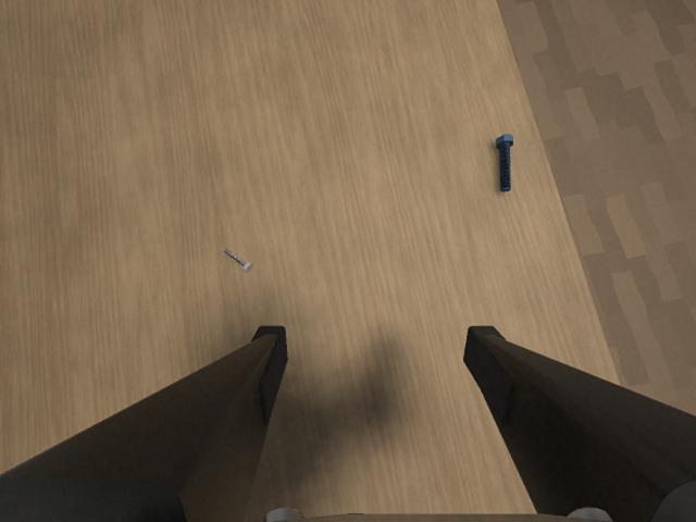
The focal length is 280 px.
Question: Camera distance of the point at (244,340)? I need it in cm. Roughly is fine. Leave out the unit.
Answer: 18

Question: is the point at (17,50) behind the bolt at (239,261) depth-wise
Return a boolean.
Answer: true

Question: Using depth, how far is the bolt at (239,261) from the point at (611,122)? I need it in cm. Roughly is fine. Leave out the unit.
Answer: 114

Question: What distance is there between the point at (17,50) and the point at (312,94)? I need it in cm. Roughly is fine. Leave out the unit.
Answer: 25

Question: what depth is the point at (312,94) at
I need it in cm. Roughly is fine. Leave out the unit.
Answer: 20

Question: I'd like to know which is nearer the camera: the point at (423,198) or the point at (611,122).
Answer: point at (423,198)

Question: Does the point at (476,388) or the point at (224,165) sit farther from the camera?
Answer: point at (224,165)

Question: The point at (244,340) and the point at (423,198): distance? I need it in cm. Roughly is fine. Leave out the unit.
Answer: 15

